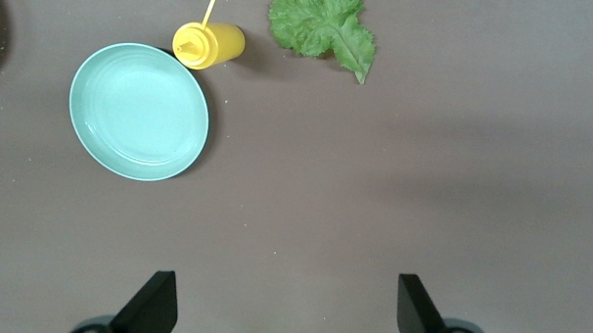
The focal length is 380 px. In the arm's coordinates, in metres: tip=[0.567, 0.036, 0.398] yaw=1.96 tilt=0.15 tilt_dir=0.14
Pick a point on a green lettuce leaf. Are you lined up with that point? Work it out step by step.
Green lettuce leaf: pixel (316, 6)
Where the gripper would land: (315, 114)
Error right in the picture: about 0.004 m
Error up in the picture: about 0.149 m
Picture right, in the arm's axes = (cos(yaw), sin(yaw)) = (cos(1.96), sin(1.96)) = (-0.379, 0.925)
Picture up, in the arm's axes = (-sin(yaw), cos(yaw)) = (-0.925, -0.379)
Move = error right * picture right + error up * picture up = 0.004 * (-0.379, 0.925) + 0.149 * (-0.925, -0.379) = (-0.139, -0.053) m
New position = tip + move = (0.567, 0.036) + (-0.139, -0.053) = (0.428, -0.017) m
Distance to move = sqrt((-0.139)^2 + (-0.053)^2) = 0.149 m
Lined up (within 0.02 m)? 0.149 >= 0.02, so no
